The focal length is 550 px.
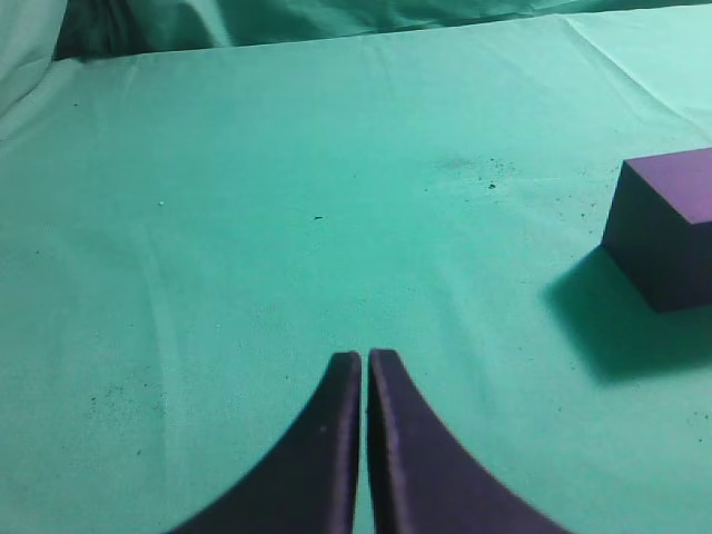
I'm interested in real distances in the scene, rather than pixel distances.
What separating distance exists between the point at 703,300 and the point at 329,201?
24.7cm

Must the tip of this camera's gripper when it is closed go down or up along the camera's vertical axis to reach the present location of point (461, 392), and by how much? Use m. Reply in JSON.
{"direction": "down", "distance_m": 0.040}

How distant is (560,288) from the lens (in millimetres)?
326

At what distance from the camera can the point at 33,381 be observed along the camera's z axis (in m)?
0.303

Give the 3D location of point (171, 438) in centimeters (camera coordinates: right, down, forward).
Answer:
(-9.0, 9.3, 27.0)

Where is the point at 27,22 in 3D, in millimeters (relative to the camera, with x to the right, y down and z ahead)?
(-348, -239, 584)

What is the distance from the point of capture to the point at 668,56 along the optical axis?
0.565 m

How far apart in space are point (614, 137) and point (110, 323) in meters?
0.405

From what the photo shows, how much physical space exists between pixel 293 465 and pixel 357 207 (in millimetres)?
337

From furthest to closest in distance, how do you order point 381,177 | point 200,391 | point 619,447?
point 381,177 → point 200,391 → point 619,447

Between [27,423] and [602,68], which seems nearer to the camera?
[27,423]

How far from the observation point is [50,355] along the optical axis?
1.042 feet

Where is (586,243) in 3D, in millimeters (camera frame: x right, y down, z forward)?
(149, -4, 356)

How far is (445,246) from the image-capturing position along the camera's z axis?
1.193ft

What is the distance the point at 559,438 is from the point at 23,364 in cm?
28.9

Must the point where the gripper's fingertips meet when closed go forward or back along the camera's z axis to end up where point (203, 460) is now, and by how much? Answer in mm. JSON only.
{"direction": "forward", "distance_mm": 139}

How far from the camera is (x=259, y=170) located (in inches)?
17.99

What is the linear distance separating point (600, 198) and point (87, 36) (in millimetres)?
618

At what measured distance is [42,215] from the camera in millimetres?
424

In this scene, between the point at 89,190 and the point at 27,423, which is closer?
the point at 27,423

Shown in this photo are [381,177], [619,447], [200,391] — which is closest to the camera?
[619,447]

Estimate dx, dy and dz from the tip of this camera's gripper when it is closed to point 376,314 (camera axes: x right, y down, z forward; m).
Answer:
(0.010, 0.007, 0.201)

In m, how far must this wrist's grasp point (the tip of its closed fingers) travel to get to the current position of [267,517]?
0.060

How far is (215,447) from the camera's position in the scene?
26.4cm

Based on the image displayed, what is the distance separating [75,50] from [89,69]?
0.057 meters

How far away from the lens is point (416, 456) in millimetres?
77
